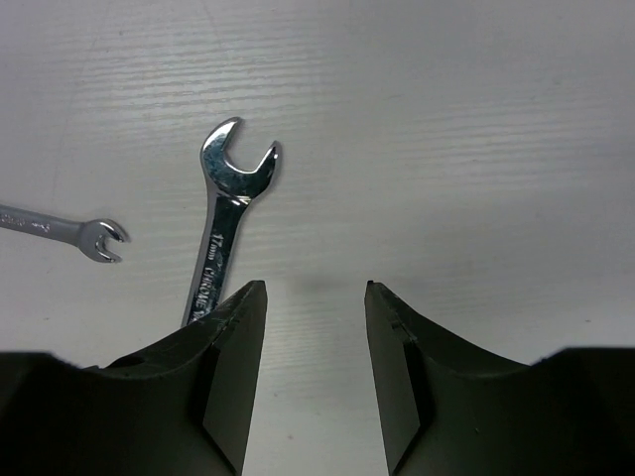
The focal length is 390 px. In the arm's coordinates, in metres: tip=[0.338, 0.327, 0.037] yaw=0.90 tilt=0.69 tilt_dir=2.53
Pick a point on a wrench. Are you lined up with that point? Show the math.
Wrench: pixel (232, 185)
Spot straight below the gripper: (319, 269)
Offset right in the picture: about -0.037 m
Offset up in the picture: about 0.039 m
Picture right, in the arm's axes = (cos(yaw), sin(yaw)) = (cos(0.90), sin(0.90)) = (0.622, 0.783)
Picture up, in the arm's axes = (-sin(yaw), cos(yaw)) = (-0.783, 0.622)
Move = offset right * picture right + offset up * picture up = -0.037 * (0.622, 0.783) + 0.039 * (-0.783, 0.622) = (-0.054, -0.005) m
New position = tip + move = (0.338, 0.327) + (-0.054, -0.005) = (0.284, 0.322) m
Length of the move = sqrt((-0.054)^2 + (-0.005)^2) = 0.054 m
Lined up (within 0.02 m)? 0.054 >= 0.02, so no
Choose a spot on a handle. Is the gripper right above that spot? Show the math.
Handle: pixel (43, 225)
Spot straight below the gripper: (319, 269)
Offset right in the picture: about -0.130 m
Offset up in the picture: about 0.022 m
Picture right, in the arm's axes = (cos(yaw), sin(yaw)) = (cos(0.90), sin(0.90)) = (0.622, 0.783)
Picture up, in the arm's axes = (-sin(yaw), cos(yaw)) = (-0.783, 0.622)
Move = offset right * picture right + offset up * picture up = -0.130 * (0.622, 0.783) + 0.022 * (-0.783, 0.622) = (-0.098, -0.088) m
New position = tip + move = (0.338, 0.327) + (-0.098, -0.088) = (0.240, 0.239) m
Length of the move = sqrt((-0.098)^2 + (-0.088)^2) = 0.132 m
Lined up (within 0.02 m)? 0.132 >= 0.02, so no
